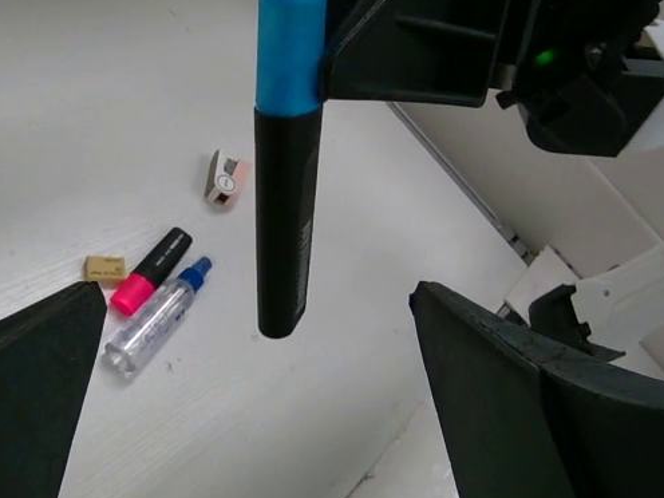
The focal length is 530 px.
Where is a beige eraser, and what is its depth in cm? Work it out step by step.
Position in the image: (101, 268)
Opposite edges: (85, 269), (125, 269)
Span in the image = 125 - 85 = 40 px
True span ≈ 3.3 cm
Distance = focal length · true span / span in the image = 530 · 3.3 / 40 = 43.7 cm
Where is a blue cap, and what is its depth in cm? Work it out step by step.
Position in the image: (291, 39)
Opposite edges: (258, 45), (323, 48)
Span in the image = √((323 - 258)² + (48 - 45)²) = 65 px
True span ≈ 1.6 cm
Distance = focal length · true span / span in the image = 530 · 1.6 / 65 = 13.0 cm
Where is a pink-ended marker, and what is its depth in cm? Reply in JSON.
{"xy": [150, 273], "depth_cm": 46.1}
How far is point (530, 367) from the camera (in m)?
0.08
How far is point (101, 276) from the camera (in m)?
0.45
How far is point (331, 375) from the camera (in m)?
0.52
